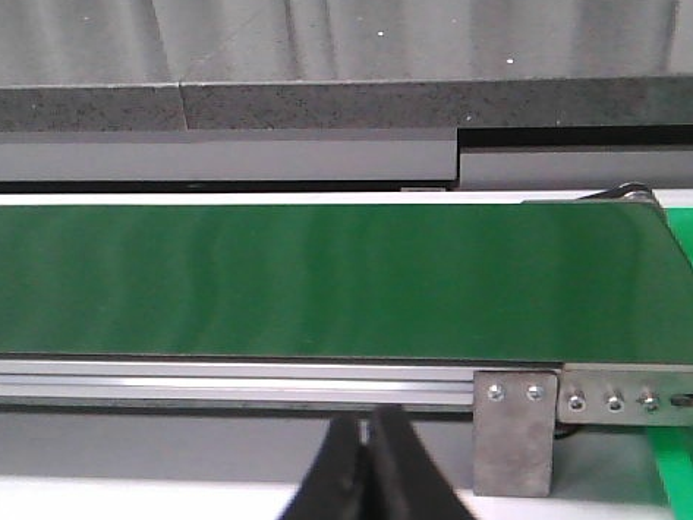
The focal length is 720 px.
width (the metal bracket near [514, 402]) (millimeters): 33
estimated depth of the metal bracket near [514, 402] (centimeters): 29.7
